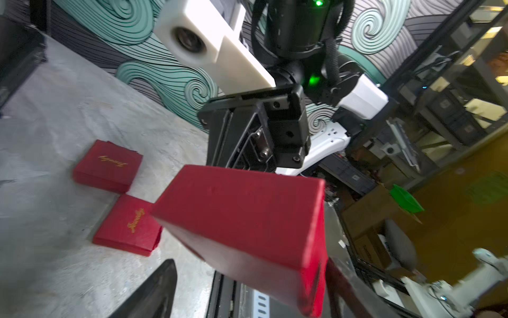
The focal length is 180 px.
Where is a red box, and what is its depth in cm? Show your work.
Position in the image: (106, 170)
Edges: (98, 188), (115, 144)
Apparent size = sqrt((115 - 98)^2 + (188 - 144)^2) = 47 px
Physical size: about 8.6 cm
Distance = focal length * physical size / apparent size = 180 * 8.6 / 47 = 32.9 cm
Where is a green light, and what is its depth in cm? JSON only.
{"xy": [314, 78], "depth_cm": 24.3}
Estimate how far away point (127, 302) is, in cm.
6.6
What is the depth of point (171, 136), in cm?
53.5
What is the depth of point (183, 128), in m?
0.59
